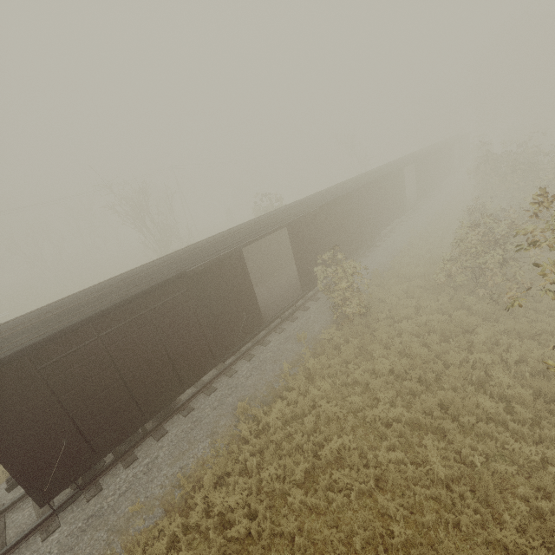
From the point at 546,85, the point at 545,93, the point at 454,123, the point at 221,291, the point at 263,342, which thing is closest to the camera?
the point at 221,291

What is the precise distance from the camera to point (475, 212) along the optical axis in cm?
1659

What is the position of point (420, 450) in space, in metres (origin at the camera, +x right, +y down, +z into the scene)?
(3.64, 4.42, 7.09)

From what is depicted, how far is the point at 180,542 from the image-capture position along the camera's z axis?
6.75m

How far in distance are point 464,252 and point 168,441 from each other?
14.0m

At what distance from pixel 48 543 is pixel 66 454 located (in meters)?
2.28

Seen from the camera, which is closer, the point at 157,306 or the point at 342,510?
the point at 342,510

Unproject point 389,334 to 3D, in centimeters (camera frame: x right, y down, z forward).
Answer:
(471, 238, 1163)

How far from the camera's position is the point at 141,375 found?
8016 mm

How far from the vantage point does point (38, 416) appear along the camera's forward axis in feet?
20.9

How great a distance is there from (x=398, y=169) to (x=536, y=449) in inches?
750

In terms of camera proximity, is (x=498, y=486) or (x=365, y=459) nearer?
(x=498, y=486)

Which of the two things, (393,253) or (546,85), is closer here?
(393,253)

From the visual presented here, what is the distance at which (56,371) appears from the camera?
21.5ft

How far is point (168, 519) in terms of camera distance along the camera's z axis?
712 centimetres

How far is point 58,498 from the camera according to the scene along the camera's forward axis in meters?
7.93

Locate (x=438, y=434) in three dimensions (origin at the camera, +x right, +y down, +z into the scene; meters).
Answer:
(4.43, 4.31, 7.64)

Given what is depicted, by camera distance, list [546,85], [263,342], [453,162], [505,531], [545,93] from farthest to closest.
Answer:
[546,85]
[545,93]
[453,162]
[263,342]
[505,531]

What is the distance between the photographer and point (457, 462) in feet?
22.5

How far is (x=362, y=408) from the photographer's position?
347 inches
